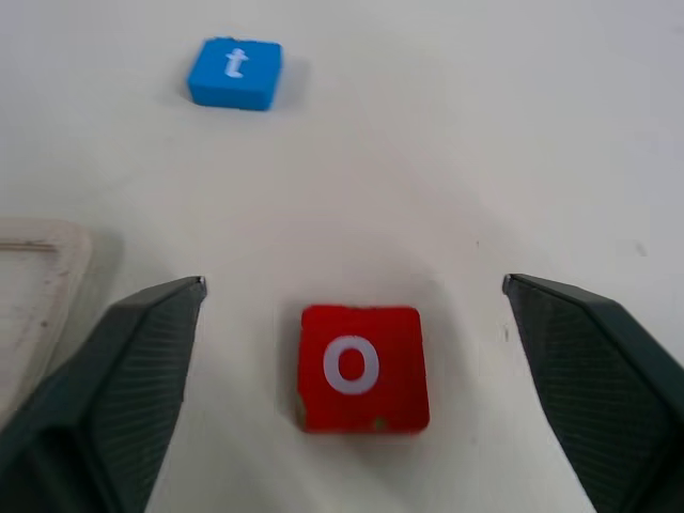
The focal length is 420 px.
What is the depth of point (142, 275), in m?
0.129
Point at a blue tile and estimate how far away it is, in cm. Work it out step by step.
Location: (236, 72)
Edges: (192, 69), (277, 77)
Size in the image = √((277 − 192)² + (77 − 69)²) = 85 px
Real size ≈ 3.4 cm
Distance from the camera = focal length × real size ÷ size in the image = 420 × 3.4 ÷ 85 = 16.8 cm
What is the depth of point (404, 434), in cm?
10.7
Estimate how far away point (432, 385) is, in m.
0.116
